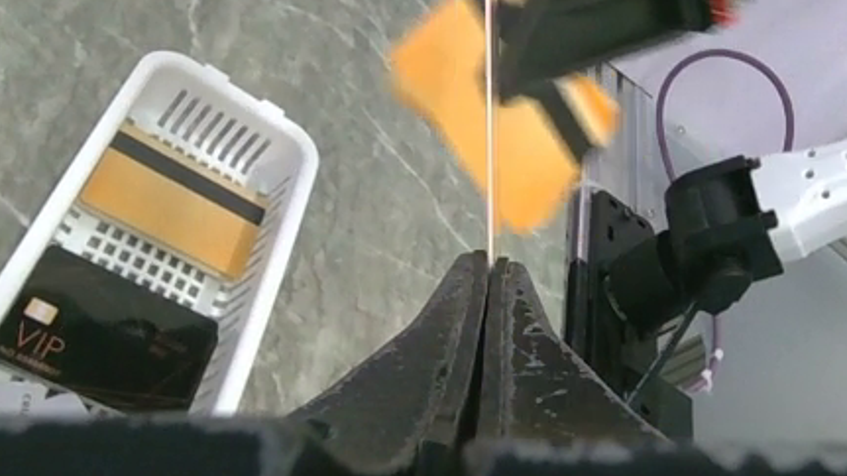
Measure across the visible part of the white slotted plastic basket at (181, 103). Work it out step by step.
True size ≈ 10.9 cm
Edge pixels: (46, 201), (261, 337)
Apparent size = √((261 - 46)² + (337 - 201)²) = 254 px
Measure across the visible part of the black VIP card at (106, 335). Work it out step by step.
True size ≈ 5.6 cm
Edge pixels: (79, 394), (131, 282)
Apparent size = √((131 - 79)² + (394 - 282)²) = 123 px
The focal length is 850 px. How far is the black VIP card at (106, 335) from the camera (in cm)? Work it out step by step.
Distance from the camera = focal length × true size / apparent size = 850 × 5.6 / 123 = 38.7 cm
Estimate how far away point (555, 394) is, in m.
0.09
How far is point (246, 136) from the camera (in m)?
0.47
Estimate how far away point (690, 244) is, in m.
0.58
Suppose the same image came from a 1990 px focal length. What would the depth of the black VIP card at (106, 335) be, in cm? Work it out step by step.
Distance from the camera = focal length × true size / apparent size = 1990 × 5.6 / 123 = 90.6 cm
